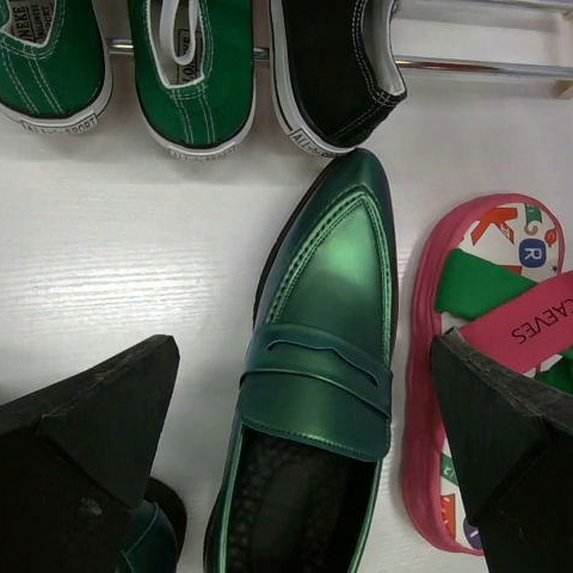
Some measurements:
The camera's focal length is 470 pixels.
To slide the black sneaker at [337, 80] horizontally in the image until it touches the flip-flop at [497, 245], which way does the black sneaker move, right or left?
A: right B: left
A

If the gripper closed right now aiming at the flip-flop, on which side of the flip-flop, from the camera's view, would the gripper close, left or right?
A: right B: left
B

